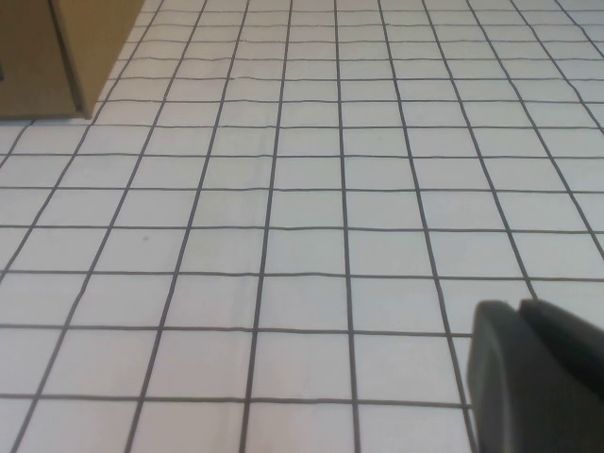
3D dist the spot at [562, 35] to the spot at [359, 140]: 11in
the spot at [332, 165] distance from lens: 16in
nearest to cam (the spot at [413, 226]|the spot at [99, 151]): The spot at [413, 226]
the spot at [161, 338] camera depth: 11in
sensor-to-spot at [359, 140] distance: 17in
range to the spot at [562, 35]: 22in
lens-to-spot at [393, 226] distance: 14in
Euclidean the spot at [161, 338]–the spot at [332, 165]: 7in
